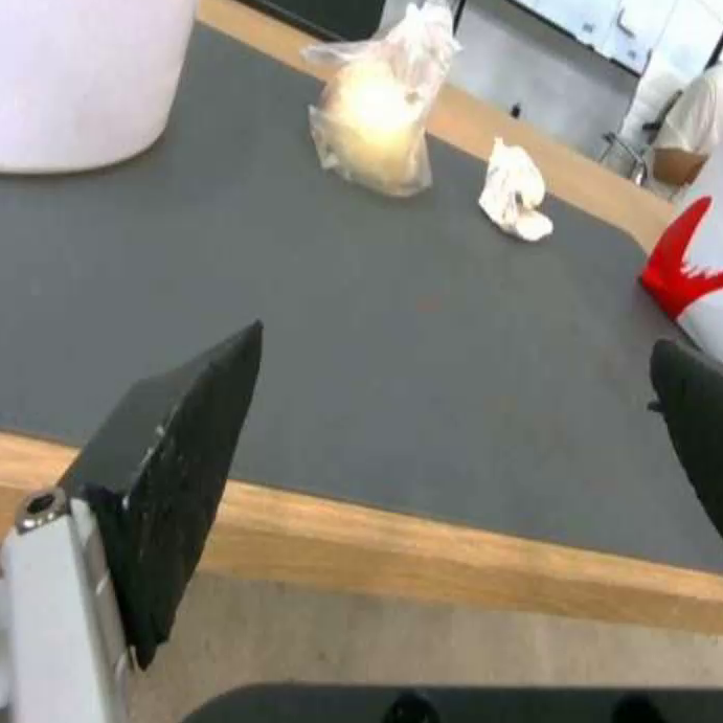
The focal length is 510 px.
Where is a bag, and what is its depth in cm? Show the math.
Pixel: (369, 116)
Edges: (310, 107), (436, 94)
Size in pixels = √((436 - 310)² + (107 - 94)²) = 127 px
Actual size ≈ 9.2 cm
Distance from the camera = focal length × actual size / size in pixels = 510 × 9.2 / 127 = 36.9 cm
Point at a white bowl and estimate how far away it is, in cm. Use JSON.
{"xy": [48, 74], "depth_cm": 19.6}
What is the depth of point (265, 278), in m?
0.247
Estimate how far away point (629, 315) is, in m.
0.433
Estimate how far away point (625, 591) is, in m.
0.225
